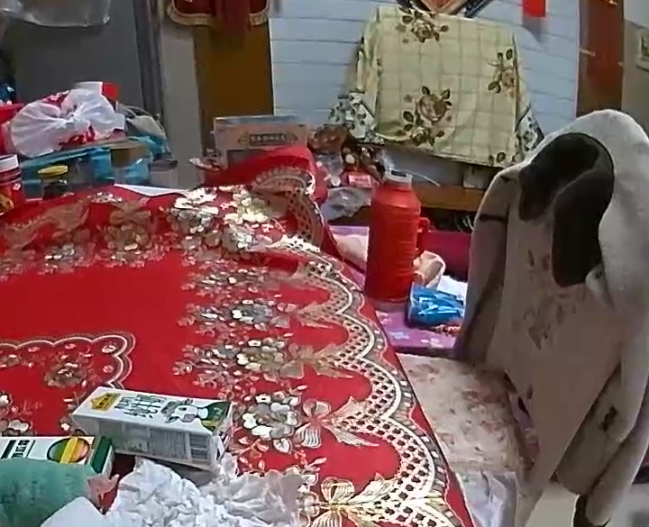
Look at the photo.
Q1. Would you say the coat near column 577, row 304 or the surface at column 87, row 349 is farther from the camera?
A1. The coat near column 577, row 304.

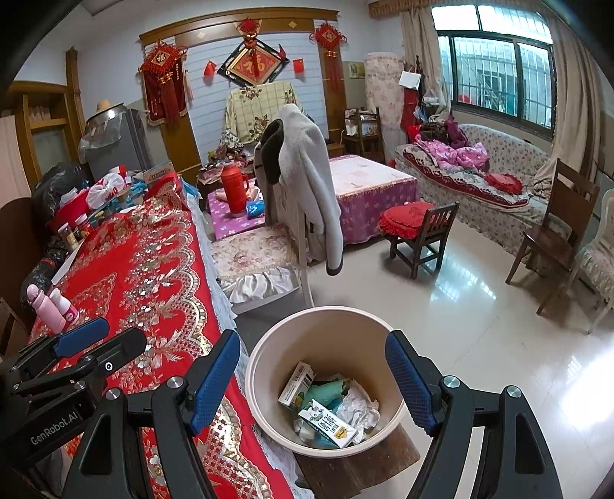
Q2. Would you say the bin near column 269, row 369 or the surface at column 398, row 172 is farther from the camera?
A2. The surface at column 398, row 172.

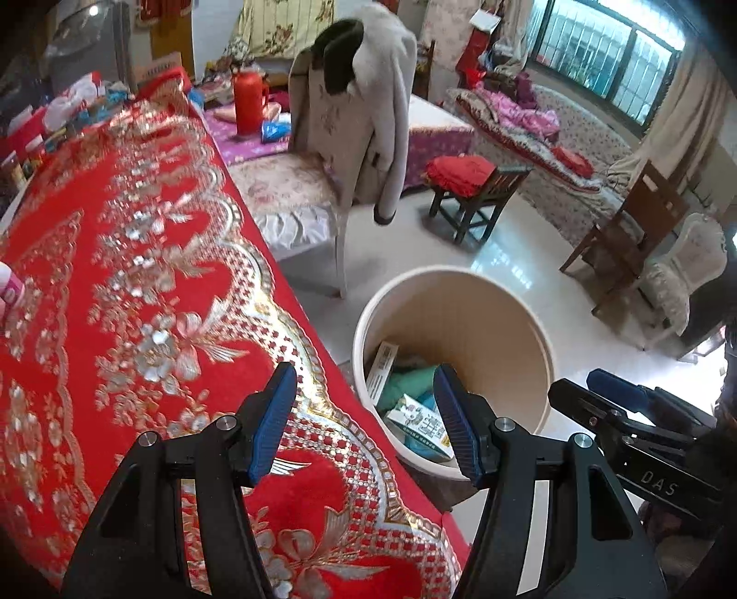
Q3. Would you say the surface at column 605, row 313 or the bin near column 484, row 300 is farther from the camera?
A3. The surface at column 605, row 313.

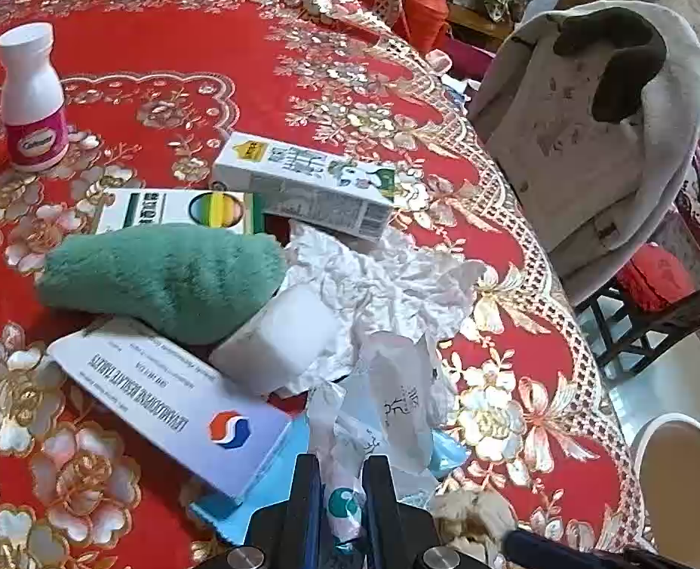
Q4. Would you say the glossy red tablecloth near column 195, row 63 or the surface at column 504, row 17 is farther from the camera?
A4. The surface at column 504, row 17.

